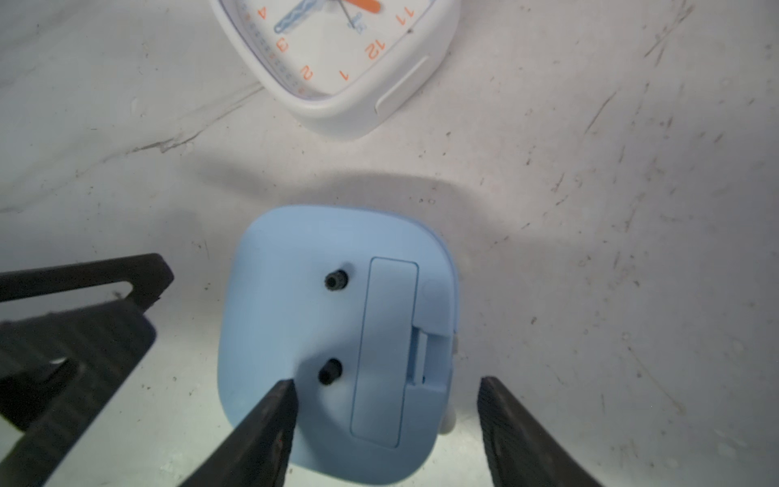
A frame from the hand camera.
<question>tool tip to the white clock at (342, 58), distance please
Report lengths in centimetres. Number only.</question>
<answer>12.4</answer>
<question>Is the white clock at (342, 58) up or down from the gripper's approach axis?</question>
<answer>up</answer>
